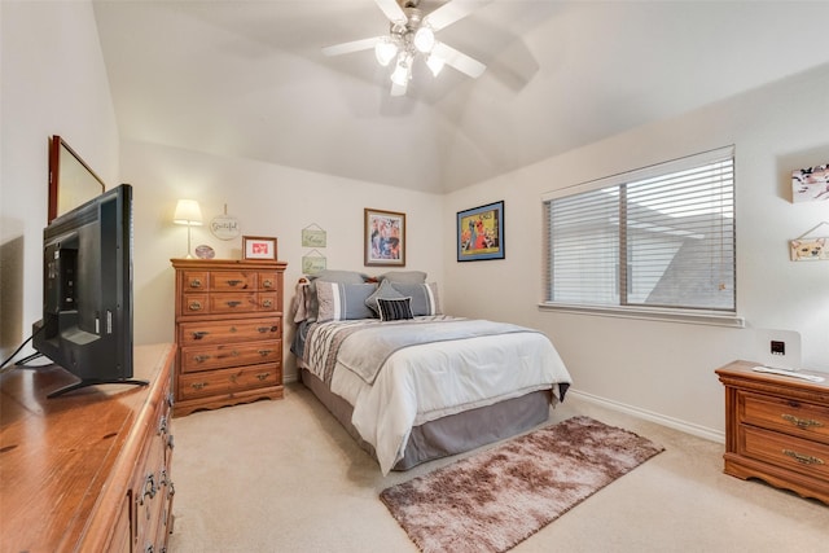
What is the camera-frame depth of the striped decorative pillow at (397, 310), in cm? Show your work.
Opposite edges: (377, 309), (411, 309)
True span parallel to the image plane ~ 31.7 cm
Span in the image = 411 - 377 = 34 px
Focal length ~ 340 px
Depth = focal length * true span / span in the image = 340 * 31.7 / 34 = 317.0 cm
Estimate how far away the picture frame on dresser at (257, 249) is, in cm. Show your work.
Opposite edges: (242, 248), (277, 248)
True span parallel to the image plane ~ 34.4 cm
Span in the image = 277 - 242 = 35 px
Depth = focal length * true span / span in the image = 340 * 34.4 / 35 = 334.2 cm
